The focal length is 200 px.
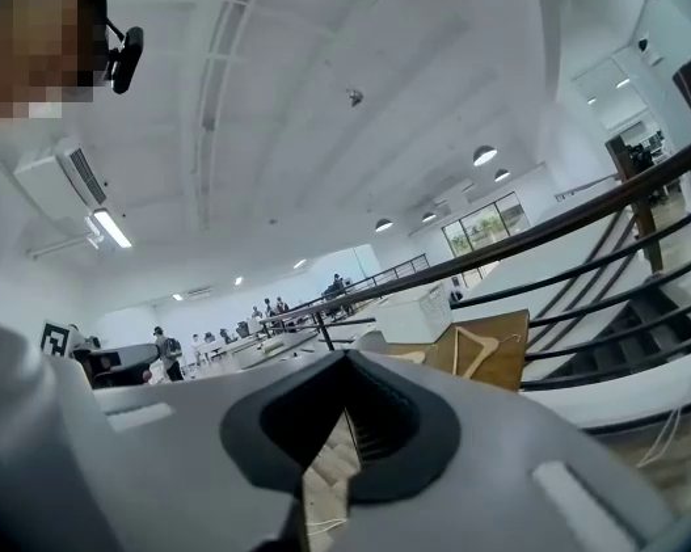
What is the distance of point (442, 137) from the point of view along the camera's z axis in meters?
3.807

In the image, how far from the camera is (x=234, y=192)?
354.2 centimetres

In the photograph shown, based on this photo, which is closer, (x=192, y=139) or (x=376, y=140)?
(x=192, y=139)

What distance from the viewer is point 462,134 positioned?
379.0 cm

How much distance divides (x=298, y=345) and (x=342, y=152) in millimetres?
3657

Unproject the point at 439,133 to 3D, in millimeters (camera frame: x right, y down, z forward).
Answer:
(2219, -3300, 3659)

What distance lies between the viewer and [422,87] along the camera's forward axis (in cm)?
236.1

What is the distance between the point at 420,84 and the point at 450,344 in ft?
12.695

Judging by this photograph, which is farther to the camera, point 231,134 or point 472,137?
point 472,137

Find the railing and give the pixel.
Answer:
[619,194]

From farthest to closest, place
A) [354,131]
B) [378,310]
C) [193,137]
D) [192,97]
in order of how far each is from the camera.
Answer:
[354,131] → [193,137] → [192,97] → [378,310]

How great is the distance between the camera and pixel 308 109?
2345 mm

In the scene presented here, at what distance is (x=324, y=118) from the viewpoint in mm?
2612

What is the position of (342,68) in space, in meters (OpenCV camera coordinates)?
(-0.051, -2.706, 1.806)

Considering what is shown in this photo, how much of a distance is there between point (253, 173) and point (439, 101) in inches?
152.94

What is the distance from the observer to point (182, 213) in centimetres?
321.8

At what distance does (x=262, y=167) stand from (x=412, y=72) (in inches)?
120.03

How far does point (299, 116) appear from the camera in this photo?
2.409m
